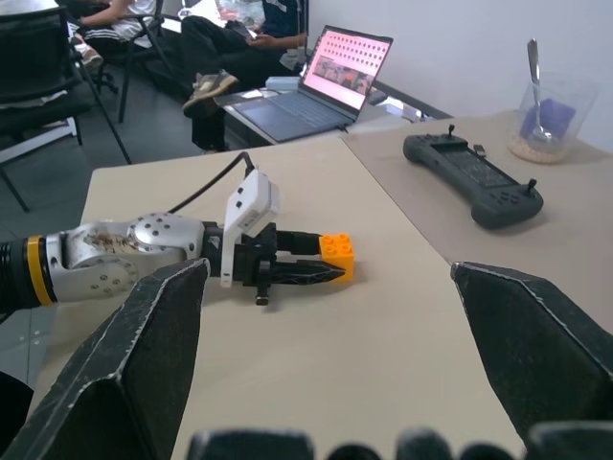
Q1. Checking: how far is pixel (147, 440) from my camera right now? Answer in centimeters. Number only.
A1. 6.3

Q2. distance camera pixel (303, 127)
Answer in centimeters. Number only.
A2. 98.8

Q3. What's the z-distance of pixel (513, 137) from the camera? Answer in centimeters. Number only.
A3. 58.1

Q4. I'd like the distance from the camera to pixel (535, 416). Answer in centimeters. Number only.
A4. 7.1

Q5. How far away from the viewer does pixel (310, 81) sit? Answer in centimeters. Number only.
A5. 114.2

